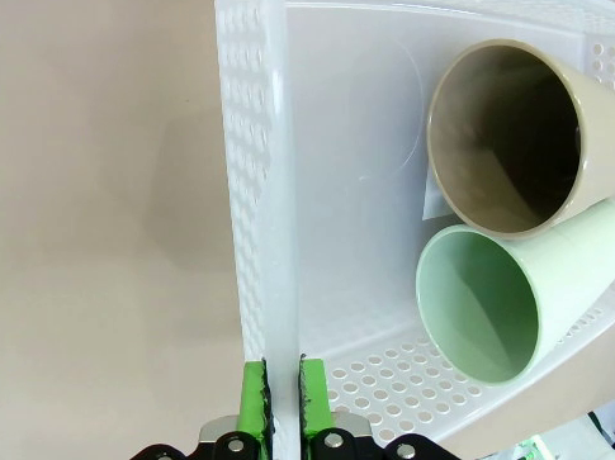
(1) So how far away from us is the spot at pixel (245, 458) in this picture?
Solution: Approximately 0.09 m.
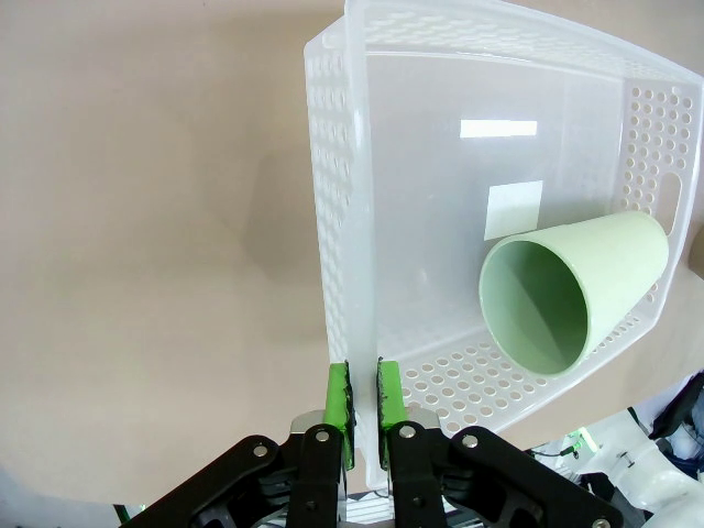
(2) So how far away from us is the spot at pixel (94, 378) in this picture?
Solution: Approximately 0.26 m.
